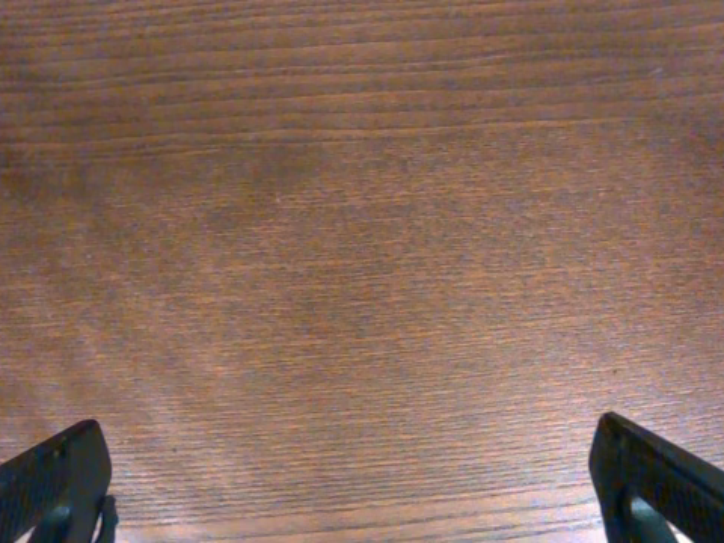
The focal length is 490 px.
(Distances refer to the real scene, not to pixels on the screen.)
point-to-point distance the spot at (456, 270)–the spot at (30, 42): 18.3cm
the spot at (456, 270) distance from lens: 18.3cm
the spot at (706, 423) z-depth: 18.4cm
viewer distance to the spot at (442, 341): 18.5cm
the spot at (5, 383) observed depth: 18.9cm
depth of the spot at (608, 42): 17.8cm
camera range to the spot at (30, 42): 18.3cm
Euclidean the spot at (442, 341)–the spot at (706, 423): 10.3cm
